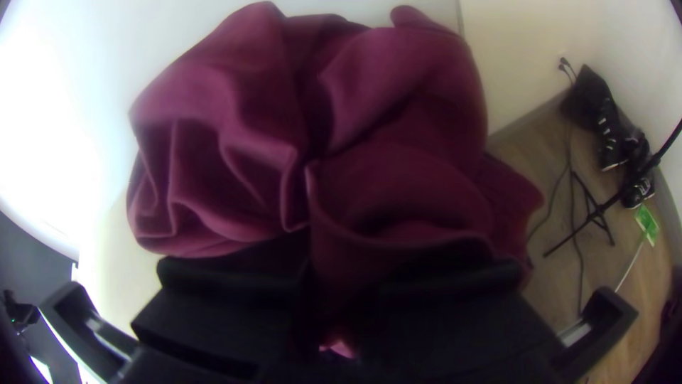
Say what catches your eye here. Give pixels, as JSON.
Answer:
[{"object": "shirt", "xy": [398, 143]}, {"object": "black stand", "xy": [598, 212]}]

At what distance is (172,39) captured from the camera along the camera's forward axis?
31.5 centimetres

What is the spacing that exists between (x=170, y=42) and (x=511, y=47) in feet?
2.753

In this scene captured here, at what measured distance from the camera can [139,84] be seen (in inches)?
13.61

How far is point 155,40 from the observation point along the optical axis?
30.1 centimetres

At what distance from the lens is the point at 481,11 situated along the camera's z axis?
1.413 feet

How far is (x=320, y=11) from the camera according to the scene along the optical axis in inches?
14.75

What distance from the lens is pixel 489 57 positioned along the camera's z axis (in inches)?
21.33

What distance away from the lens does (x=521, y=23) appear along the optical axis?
471 millimetres

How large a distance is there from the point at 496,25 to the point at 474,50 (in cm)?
10.5

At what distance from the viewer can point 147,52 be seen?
1.014 ft

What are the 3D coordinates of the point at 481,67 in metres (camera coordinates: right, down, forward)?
(0.389, -0.267, 0.562)

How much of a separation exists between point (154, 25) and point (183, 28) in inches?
2.38

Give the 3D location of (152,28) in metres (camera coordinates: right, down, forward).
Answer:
(-0.332, -0.236, 0.281)

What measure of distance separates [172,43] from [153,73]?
0.078 m
